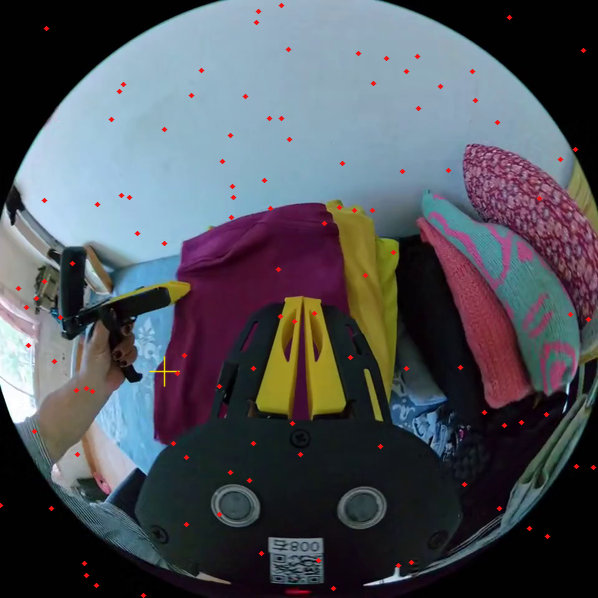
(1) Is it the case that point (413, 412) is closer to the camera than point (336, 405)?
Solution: No.
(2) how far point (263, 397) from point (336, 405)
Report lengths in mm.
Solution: 29 mm.
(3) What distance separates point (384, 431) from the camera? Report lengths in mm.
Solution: 45 mm.
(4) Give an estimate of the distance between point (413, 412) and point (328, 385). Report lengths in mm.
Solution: 409 mm.
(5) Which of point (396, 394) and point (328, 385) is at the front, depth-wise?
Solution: Point (328, 385).
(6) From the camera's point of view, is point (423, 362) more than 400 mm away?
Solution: No.
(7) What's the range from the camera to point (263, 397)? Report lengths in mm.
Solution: 61 mm.
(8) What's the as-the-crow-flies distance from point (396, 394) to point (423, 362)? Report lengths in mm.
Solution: 118 mm.
